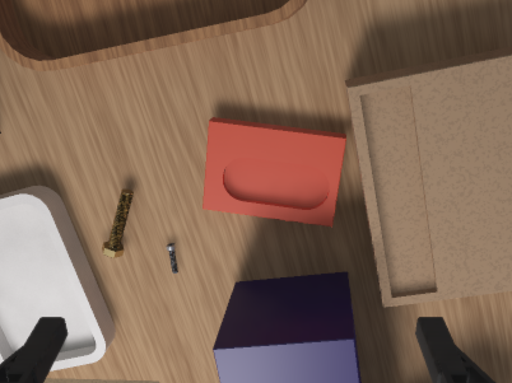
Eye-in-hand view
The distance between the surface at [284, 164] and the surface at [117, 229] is 11.4 cm.
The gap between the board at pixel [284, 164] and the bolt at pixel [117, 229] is 4.5 cm.
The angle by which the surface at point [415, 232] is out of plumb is 90 deg.
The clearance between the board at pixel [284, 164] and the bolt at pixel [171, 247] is 3.5 cm.
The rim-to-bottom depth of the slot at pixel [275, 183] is 0.5 cm.
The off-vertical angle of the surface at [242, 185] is 90 deg.
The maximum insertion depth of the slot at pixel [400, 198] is 0.5 cm.
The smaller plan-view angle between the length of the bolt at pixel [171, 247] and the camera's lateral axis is 84 deg.
